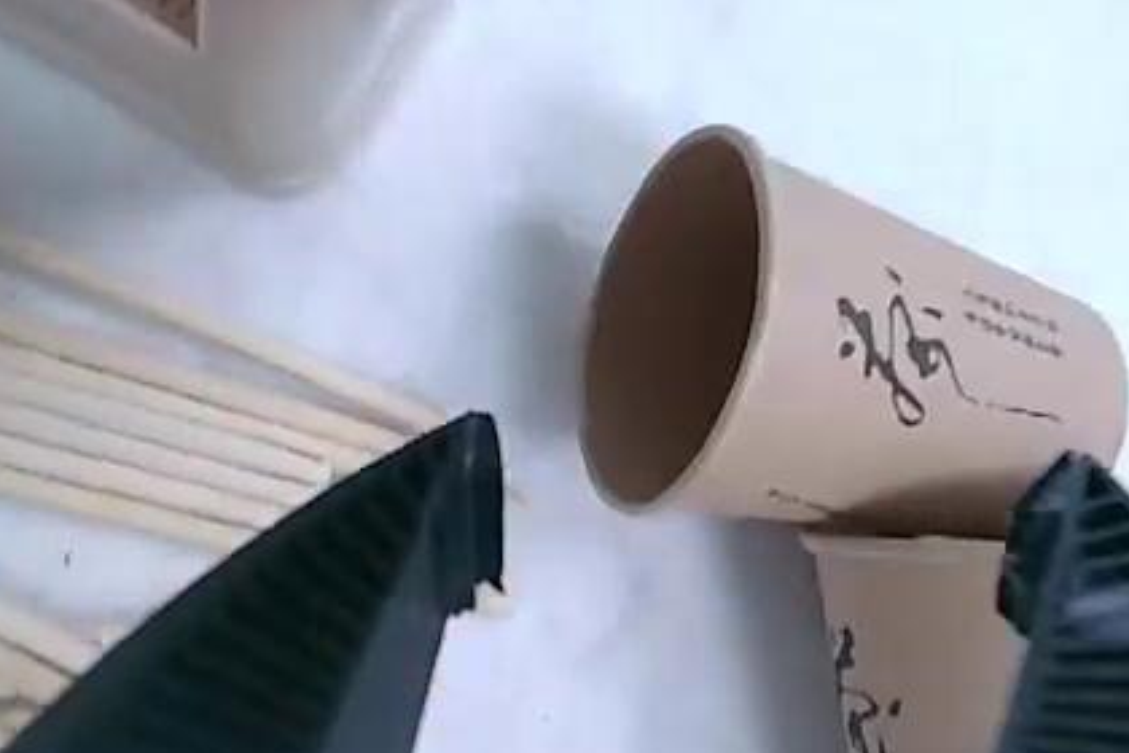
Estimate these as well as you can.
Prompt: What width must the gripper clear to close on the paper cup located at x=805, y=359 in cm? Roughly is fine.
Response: 5 centimeters

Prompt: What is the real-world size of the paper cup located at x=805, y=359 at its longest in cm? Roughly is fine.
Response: 10 centimeters

